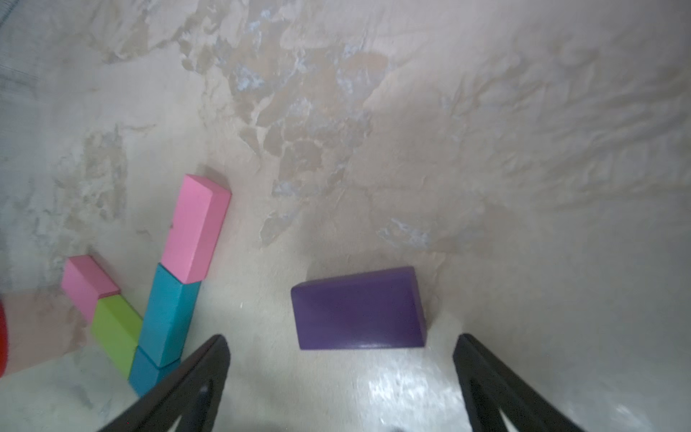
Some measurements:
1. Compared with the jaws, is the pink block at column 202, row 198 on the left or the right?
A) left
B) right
A
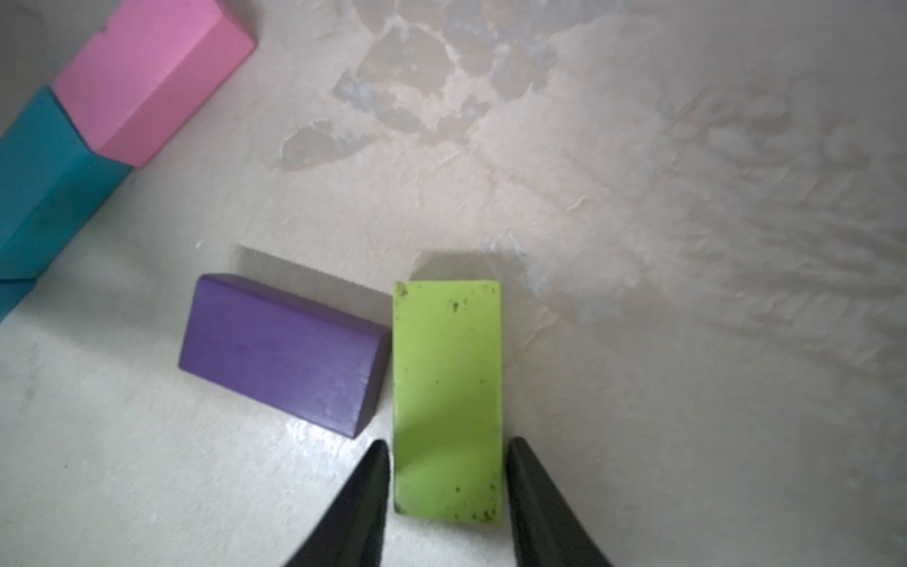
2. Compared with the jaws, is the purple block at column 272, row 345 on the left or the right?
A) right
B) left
B
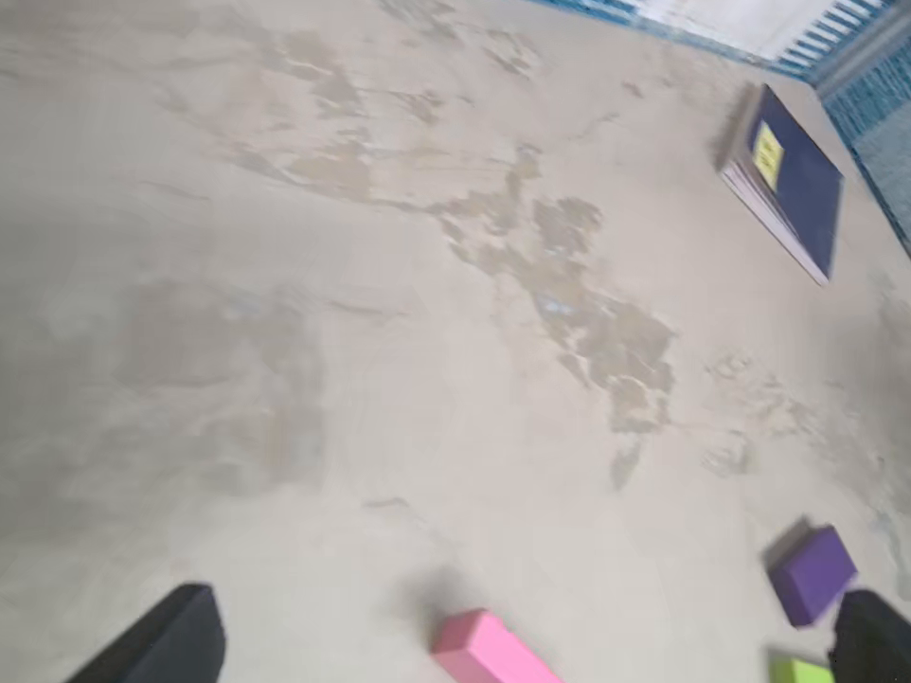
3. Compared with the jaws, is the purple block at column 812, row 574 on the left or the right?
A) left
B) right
B
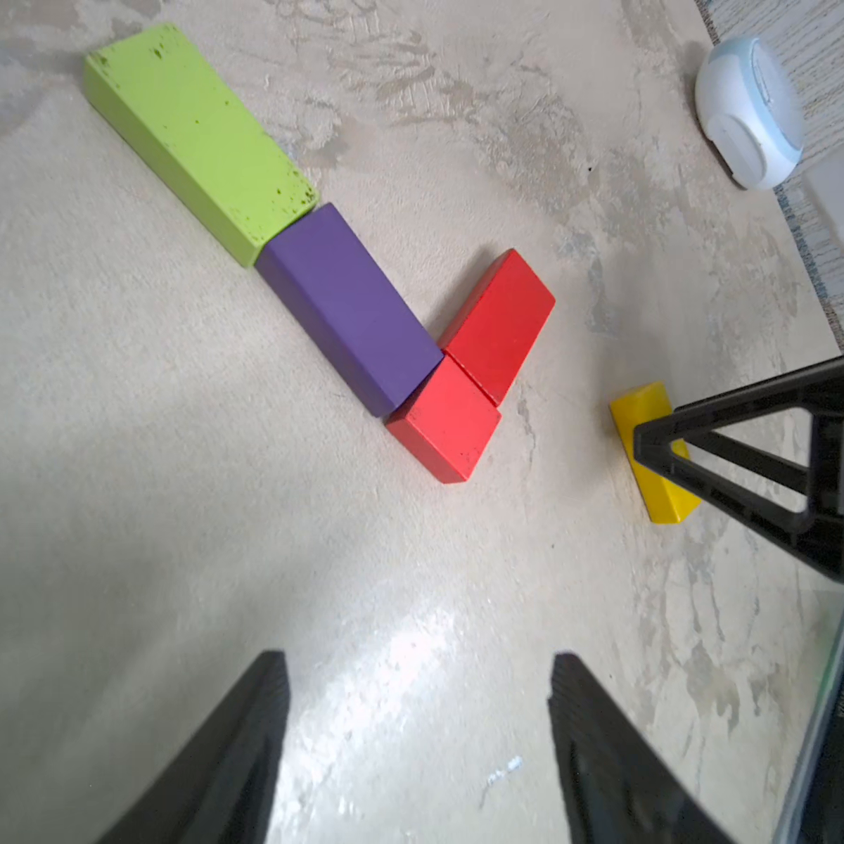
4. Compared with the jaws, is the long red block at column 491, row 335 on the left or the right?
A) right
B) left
A
